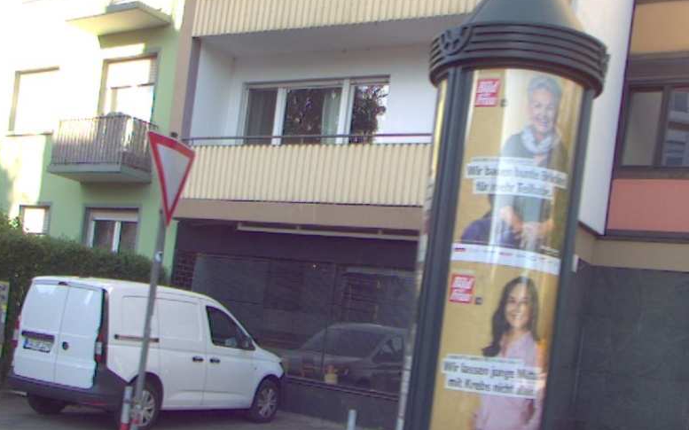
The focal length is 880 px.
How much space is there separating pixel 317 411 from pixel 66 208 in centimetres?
782

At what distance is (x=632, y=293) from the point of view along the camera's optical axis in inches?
568

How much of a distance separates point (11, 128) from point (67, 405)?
10985mm

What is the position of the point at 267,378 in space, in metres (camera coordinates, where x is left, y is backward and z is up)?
(1.19, -13.23, -2.41)

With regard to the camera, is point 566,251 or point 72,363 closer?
point 566,251

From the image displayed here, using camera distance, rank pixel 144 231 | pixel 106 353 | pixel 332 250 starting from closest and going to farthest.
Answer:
pixel 106 353, pixel 332 250, pixel 144 231

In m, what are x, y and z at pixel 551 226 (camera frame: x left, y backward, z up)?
(-1.89, -8.15, -0.11)

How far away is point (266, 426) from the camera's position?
42.0 ft

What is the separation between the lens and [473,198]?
8.14 metres

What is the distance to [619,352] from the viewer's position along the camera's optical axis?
564 inches

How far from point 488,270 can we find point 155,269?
30.0 feet

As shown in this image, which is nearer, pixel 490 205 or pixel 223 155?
pixel 490 205

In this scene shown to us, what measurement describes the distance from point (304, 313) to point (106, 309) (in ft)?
22.6

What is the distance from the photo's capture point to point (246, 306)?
17.3 m

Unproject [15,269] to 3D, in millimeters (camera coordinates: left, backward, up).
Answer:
(5097, -13380, -819)

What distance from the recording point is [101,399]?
10.0 m

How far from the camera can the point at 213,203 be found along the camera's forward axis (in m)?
15.2

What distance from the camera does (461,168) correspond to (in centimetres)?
819

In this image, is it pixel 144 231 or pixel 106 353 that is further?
pixel 144 231

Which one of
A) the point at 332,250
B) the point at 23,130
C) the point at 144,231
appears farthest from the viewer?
the point at 23,130

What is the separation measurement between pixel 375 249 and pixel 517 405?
249 inches

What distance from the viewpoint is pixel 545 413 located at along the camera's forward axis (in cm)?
809

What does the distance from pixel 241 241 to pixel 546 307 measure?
27.0 ft
